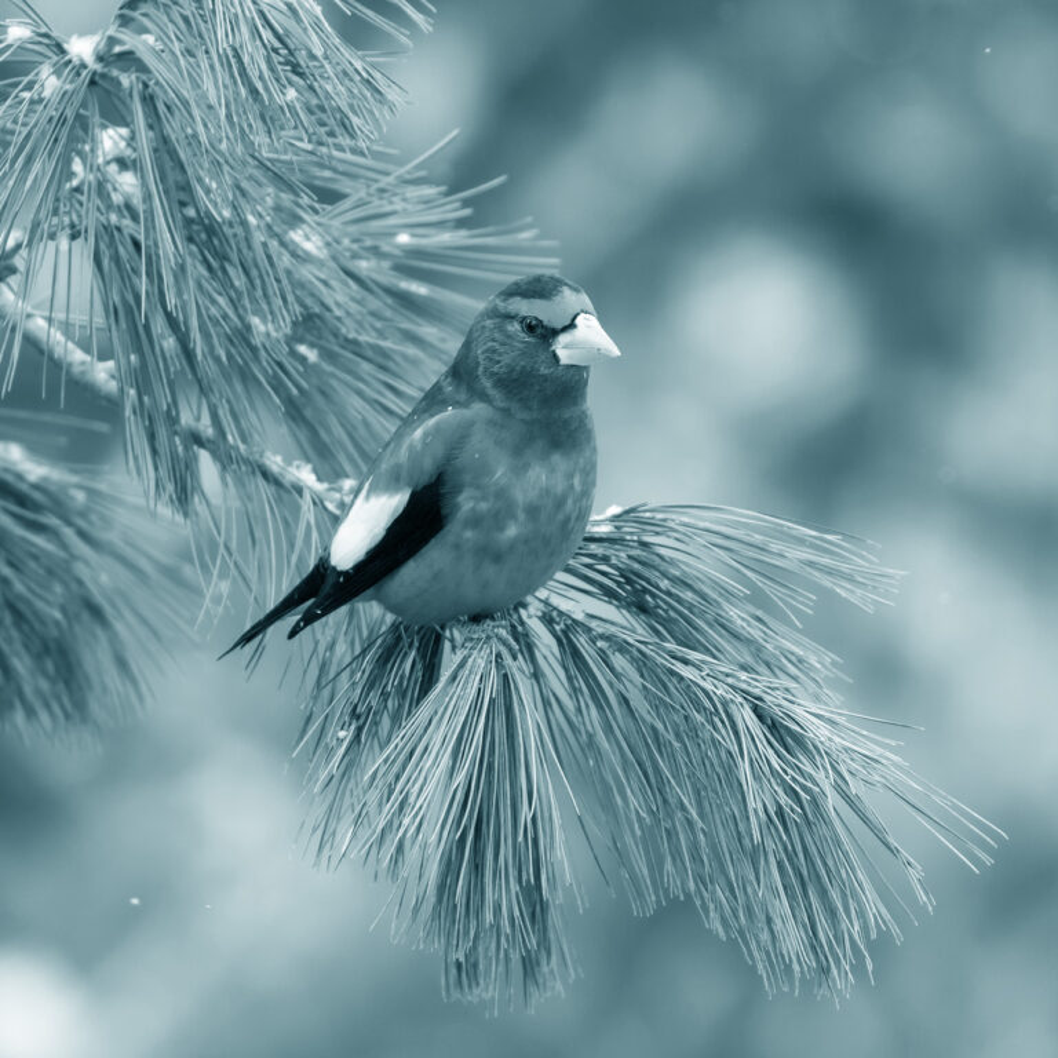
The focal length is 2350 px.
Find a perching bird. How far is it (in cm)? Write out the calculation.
Pixel: (474, 474)
Endpoints: (229, 650), (593, 309)
Apparent size = √((593 - 229)² + (650 - 309)²) = 499 px
True size ≈ 17.0 cm
Depth = focal length × true size / apparent size = 2350 × 17.0 / 499 = 80.1 cm
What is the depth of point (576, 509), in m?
0.787
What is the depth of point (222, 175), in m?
0.752
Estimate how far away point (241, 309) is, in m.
0.787
